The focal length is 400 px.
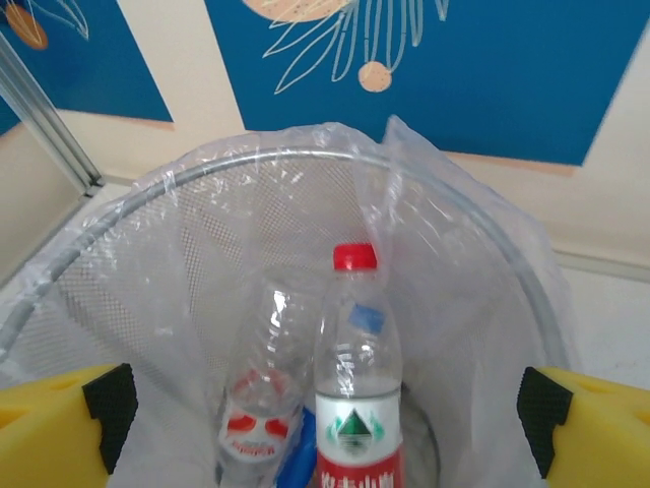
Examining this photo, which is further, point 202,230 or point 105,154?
point 105,154

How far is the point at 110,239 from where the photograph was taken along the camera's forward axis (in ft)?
0.779

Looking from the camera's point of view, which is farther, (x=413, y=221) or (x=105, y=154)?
(x=105, y=154)

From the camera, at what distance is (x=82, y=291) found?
0.228 meters

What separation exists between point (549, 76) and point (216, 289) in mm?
356

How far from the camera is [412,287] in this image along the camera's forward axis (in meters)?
0.250

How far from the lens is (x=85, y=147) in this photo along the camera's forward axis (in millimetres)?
731

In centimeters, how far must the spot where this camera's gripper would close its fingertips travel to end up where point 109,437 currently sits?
4.9

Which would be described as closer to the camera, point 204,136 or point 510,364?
point 510,364

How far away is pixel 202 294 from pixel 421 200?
0.171m

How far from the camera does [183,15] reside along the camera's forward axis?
454mm

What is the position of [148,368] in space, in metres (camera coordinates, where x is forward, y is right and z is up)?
(0.266, -0.117, -0.083)

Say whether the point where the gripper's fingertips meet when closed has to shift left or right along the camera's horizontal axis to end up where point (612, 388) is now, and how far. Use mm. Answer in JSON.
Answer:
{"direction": "right", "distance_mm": 56}

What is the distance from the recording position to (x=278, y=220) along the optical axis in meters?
0.277

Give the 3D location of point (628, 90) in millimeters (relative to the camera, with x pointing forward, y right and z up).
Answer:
(357, 275, 138)

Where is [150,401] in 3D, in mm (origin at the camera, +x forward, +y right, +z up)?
(261, -113, -103)

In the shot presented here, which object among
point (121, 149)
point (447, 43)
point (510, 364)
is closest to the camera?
point (510, 364)

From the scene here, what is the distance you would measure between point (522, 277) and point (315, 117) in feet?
1.253

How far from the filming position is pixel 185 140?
62.0 cm

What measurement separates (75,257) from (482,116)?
0.396 metres

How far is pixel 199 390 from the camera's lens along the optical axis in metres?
0.311

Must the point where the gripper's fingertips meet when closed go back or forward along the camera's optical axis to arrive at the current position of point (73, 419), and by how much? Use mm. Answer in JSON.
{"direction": "back", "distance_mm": 20}

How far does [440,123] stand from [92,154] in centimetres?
63.3

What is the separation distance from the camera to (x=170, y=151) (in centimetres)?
65.3

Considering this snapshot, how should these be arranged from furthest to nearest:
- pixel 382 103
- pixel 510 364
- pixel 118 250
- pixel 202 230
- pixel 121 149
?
pixel 121 149 → pixel 382 103 → pixel 202 230 → pixel 118 250 → pixel 510 364

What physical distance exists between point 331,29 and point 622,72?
0.888 ft

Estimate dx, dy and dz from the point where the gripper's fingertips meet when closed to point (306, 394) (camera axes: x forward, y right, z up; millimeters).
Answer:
(233, -15, -90)
